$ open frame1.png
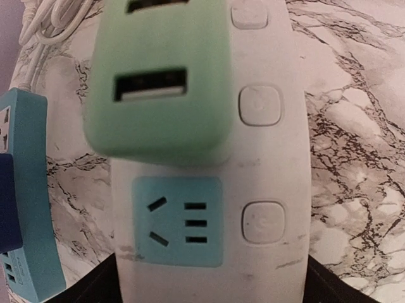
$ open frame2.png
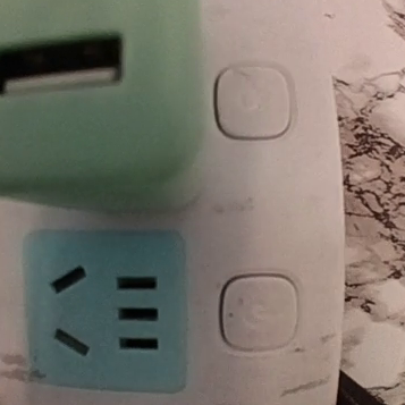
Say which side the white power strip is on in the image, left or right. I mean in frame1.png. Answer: right
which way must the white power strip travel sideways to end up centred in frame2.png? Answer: left
